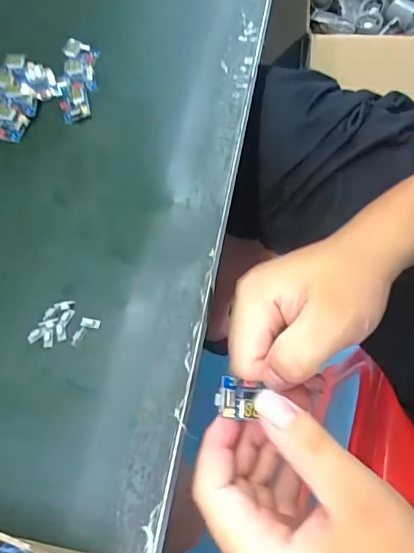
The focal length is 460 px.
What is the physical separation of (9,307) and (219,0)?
0.350 m

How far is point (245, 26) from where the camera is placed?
0.414 m

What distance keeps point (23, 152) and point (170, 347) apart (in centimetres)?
20.1

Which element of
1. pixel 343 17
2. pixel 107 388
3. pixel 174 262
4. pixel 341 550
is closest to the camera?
pixel 341 550

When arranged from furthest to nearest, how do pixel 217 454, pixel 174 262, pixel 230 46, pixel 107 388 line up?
1. pixel 230 46
2. pixel 174 262
3. pixel 107 388
4. pixel 217 454

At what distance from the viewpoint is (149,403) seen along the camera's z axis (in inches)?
10.79

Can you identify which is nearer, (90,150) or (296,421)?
(296,421)

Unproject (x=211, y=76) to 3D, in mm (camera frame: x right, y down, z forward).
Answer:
(4, -171, 388)

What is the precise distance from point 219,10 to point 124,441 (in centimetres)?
39.3

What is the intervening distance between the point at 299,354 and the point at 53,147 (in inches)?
10.11

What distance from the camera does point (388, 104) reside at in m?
0.423

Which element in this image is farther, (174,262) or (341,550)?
(174,262)

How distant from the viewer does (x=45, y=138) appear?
0.374m

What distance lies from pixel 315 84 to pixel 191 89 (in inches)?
5.29

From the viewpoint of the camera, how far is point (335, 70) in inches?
38.66

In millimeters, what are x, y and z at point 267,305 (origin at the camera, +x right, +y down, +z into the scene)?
(35, 16, 259)

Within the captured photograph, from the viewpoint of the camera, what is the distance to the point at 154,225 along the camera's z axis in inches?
12.91

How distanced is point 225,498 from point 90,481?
0.259 feet

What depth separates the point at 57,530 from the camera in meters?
0.248

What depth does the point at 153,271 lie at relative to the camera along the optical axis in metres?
0.312

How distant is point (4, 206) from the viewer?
34.7 cm

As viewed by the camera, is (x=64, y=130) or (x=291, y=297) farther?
(x=64, y=130)

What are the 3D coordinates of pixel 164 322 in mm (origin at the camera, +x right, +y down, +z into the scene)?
(-25, 28, 293)
